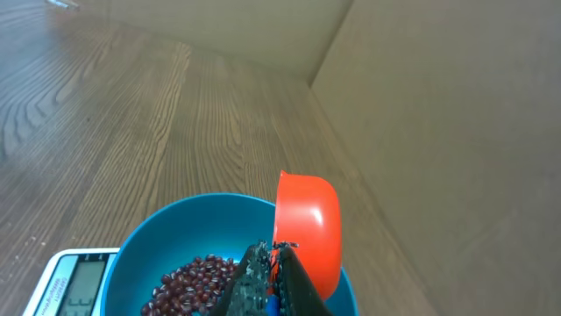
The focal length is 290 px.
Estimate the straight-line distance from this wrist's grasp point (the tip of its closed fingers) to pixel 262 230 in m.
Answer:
0.174

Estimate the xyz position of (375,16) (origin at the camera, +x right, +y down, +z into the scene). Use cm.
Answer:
(21.9, -31.5, 63.7)

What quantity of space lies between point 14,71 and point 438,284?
71.0 cm

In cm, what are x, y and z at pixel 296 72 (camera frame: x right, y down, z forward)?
(6.0, -27.5, 93.1)

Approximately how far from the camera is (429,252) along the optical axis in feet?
1.311

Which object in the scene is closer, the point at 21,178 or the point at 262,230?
the point at 262,230

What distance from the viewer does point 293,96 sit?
80.9cm

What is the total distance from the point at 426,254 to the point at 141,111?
0.502m

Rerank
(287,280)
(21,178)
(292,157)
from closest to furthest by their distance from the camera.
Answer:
1. (287,280)
2. (21,178)
3. (292,157)

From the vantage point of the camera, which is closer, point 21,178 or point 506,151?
point 21,178

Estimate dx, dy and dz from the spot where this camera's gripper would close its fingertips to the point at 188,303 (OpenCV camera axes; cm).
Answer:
(-6.7, 7.6, 12.0)

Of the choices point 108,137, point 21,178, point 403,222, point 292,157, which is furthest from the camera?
point 292,157

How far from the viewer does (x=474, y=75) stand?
38.4 cm

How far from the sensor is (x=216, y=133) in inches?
20.22

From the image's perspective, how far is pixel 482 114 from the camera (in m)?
0.363

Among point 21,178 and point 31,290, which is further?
point 21,178

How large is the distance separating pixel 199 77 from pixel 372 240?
1.714 ft

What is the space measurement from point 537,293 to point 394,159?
10.29 inches

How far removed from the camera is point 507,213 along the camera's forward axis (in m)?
0.315

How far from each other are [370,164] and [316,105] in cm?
30.2

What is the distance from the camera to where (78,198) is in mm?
311

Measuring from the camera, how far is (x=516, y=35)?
0.342 meters

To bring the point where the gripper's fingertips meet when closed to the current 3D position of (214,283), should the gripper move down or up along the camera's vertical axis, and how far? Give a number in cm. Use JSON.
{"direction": "down", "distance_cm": 7.2}

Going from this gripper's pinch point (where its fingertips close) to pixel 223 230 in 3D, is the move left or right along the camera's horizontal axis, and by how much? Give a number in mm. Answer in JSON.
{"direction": "left", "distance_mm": 51}

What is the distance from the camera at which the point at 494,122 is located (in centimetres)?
34.7

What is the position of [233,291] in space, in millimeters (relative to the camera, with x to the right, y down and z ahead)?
(-10, 30, 63)

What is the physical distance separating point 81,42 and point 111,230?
0.516 meters
